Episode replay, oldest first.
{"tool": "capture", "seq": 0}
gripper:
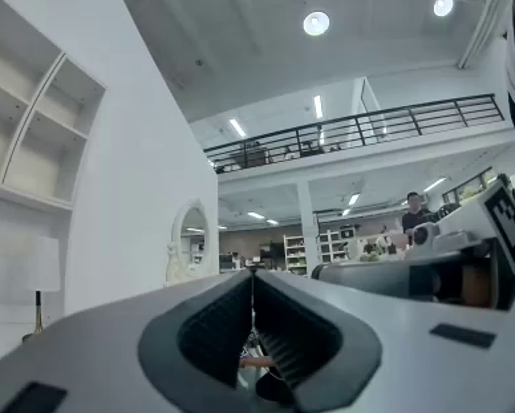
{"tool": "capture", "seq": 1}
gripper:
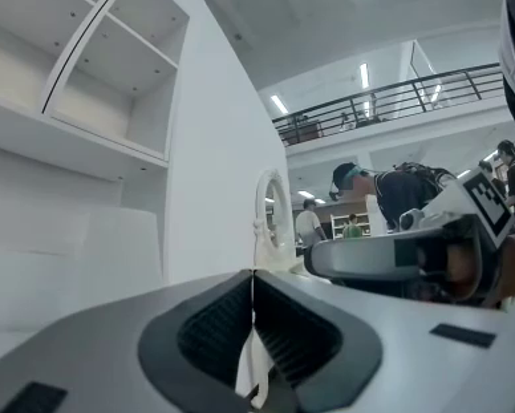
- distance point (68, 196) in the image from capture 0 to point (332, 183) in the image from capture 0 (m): 4.25
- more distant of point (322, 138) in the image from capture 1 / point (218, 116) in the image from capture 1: point (322, 138) in the image from capture 1
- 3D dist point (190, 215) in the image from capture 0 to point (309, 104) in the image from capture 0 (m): 4.79
